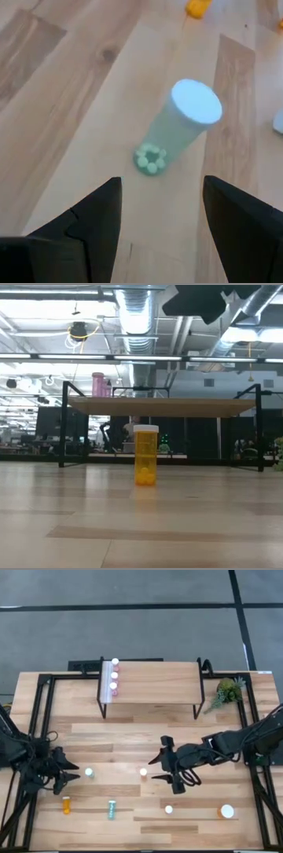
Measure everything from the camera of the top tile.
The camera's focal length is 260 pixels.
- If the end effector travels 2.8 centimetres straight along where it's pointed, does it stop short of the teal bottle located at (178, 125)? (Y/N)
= N
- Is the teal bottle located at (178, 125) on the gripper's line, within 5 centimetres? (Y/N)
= Y
